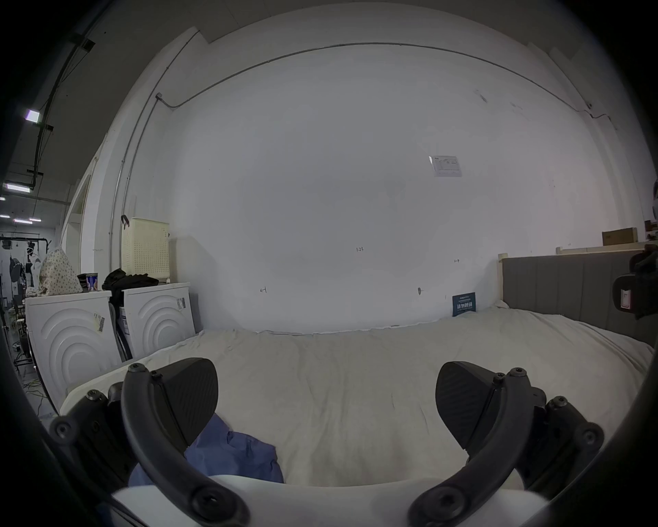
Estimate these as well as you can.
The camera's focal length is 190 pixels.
Query: I'm trying to tell which is farther from the camera, the surface at column 447, row 259 or the surface at column 224, row 218. Answer in a sentence.
Result: Comparing the surface at column 447, row 259 with the surface at column 224, row 218, the object at greater depth is the surface at column 224, row 218.
Query: I'm trying to tell which is farther from the camera, the surface at column 487, row 220 or the surface at column 331, row 410. Answer in a sentence.
Result: Comparing the surface at column 487, row 220 with the surface at column 331, row 410, the object at greater depth is the surface at column 487, row 220.
Query: Let me know the depth of the surface at column 372, row 138. Report lengths in m. Answer in a sentence.
Result: Along the camera's viewing axis, the surface at column 372, row 138 is 1.133m out.
Query: Estimate depth: the surface at column 463, row 136. Report lengths in m. Answer in a sentence.
Result: Along the camera's viewing axis, the surface at column 463, row 136 is 1.035m out.
Query: The surface at column 265, row 259 is less than 0.5m from camera, true? (yes/no)
Result: no
Query: What's the spatial distance between the surface at column 463, row 136 and the surface at column 487, row 220, in m? Answer in a sentence.
Result: Between the surface at column 463, row 136 and the surface at column 487, row 220, the distance is 0.679m.
